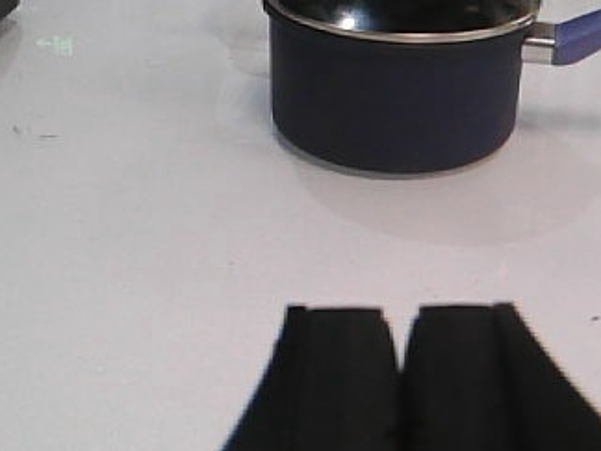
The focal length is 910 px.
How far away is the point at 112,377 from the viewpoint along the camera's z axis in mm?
395

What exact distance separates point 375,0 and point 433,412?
1.496 feet

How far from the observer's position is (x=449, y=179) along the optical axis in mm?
544

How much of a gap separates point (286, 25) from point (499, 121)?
0.479 feet

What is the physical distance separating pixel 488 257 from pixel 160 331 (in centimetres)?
17.0

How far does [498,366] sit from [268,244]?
0.38 m

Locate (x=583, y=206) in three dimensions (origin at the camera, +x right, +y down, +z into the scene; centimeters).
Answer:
(16.3, -1.0, 51.8)

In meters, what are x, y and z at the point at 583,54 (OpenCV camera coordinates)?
(0.176, -0.106, 0.550)

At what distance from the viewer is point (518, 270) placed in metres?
0.46

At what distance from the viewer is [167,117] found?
2.003ft

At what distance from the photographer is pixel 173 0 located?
82.0cm

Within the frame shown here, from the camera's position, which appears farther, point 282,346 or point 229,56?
point 229,56

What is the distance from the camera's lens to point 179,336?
41.7cm

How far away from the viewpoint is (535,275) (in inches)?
18.01

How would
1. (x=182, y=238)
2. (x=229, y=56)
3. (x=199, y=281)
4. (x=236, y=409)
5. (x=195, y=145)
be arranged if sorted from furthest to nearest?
(x=229, y=56) > (x=195, y=145) > (x=182, y=238) > (x=199, y=281) > (x=236, y=409)

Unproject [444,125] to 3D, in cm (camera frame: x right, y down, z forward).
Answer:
(8.4, -5.8, 52.7)

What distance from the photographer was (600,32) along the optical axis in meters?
0.54

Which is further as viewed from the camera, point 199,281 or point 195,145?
point 195,145

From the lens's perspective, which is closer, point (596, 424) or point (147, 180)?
point (596, 424)

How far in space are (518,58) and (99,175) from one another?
259mm

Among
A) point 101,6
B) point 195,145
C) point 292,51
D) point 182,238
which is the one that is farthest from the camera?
point 101,6

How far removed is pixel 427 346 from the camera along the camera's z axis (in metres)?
0.11

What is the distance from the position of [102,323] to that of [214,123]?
0.21 meters
